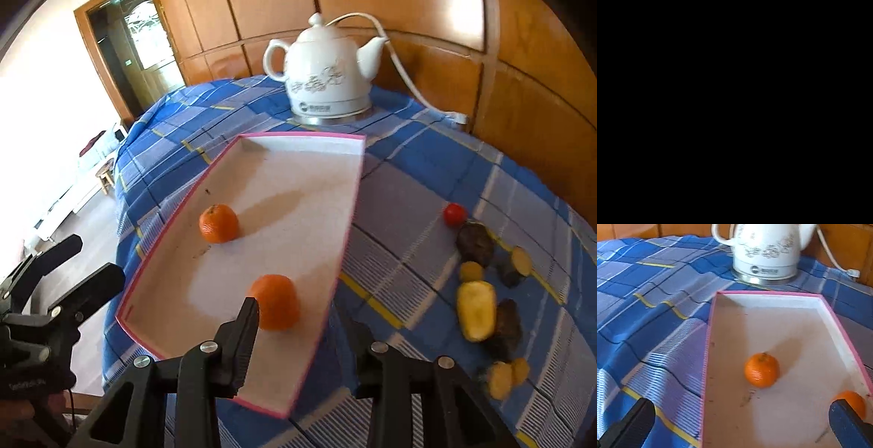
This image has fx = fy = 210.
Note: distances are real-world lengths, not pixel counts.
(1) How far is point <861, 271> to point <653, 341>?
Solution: Somewhere around 539 mm.
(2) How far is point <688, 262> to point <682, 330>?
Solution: Somewhere around 233 mm.
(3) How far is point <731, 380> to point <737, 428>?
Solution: Somewhere around 61 mm.
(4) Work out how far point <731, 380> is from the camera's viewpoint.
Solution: About 239 mm.
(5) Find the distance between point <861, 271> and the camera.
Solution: About 481 mm from the camera.
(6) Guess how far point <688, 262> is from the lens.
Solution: 466 mm from the camera.
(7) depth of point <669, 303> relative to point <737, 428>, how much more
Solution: That's about 145 mm.
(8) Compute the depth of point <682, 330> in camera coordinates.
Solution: 303 mm from the camera.
